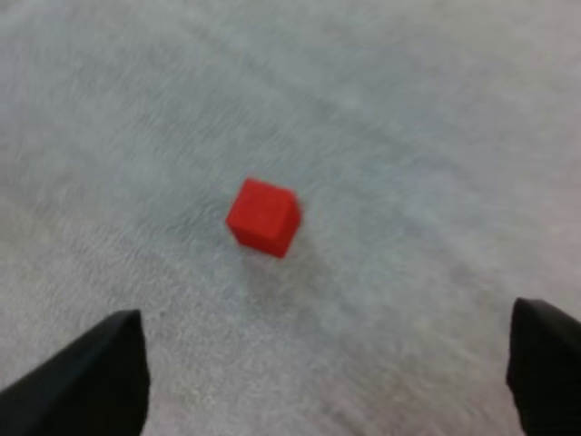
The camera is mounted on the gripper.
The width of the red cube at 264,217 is 0.053 m.
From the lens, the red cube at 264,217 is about 0.384 m away.
